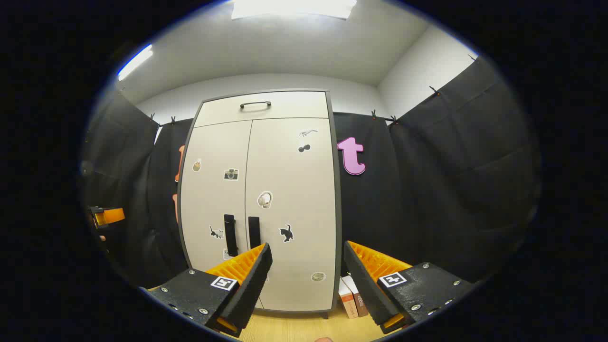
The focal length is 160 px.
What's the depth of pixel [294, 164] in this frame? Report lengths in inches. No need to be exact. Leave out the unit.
17

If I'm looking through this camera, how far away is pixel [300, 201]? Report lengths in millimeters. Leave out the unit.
411

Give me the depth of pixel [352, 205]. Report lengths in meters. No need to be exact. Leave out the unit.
0.86

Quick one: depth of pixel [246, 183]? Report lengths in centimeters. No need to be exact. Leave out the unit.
42

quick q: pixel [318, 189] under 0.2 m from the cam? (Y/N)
N

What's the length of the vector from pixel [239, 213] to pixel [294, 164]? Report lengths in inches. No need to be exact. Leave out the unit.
9

